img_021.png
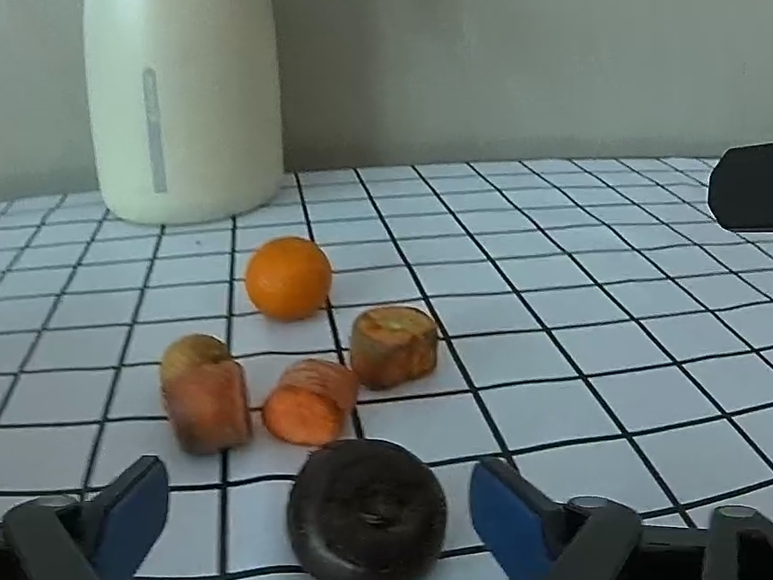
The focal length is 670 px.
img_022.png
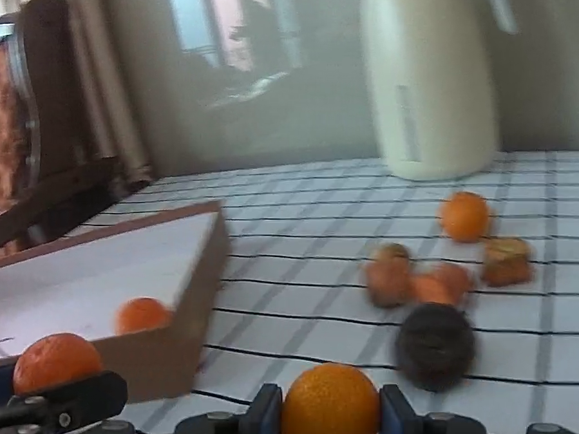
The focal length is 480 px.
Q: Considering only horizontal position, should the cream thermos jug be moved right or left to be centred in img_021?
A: Right
